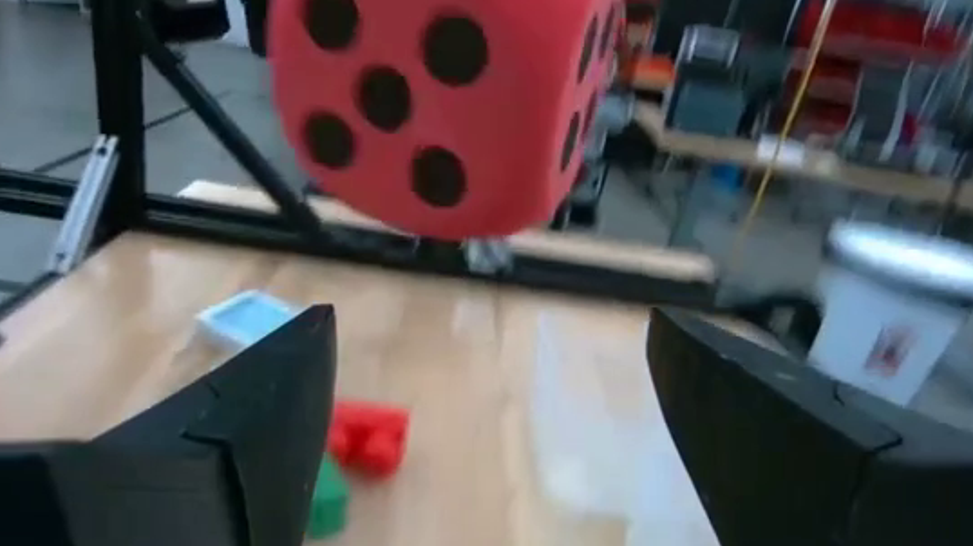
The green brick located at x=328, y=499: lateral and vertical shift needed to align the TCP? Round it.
left: 8 centimeters and down: 21 centimeters

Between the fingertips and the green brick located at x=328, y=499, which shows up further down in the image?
the green brick located at x=328, y=499

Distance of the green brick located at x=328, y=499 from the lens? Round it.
roughly 33 centimeters

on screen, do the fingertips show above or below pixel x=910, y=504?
above

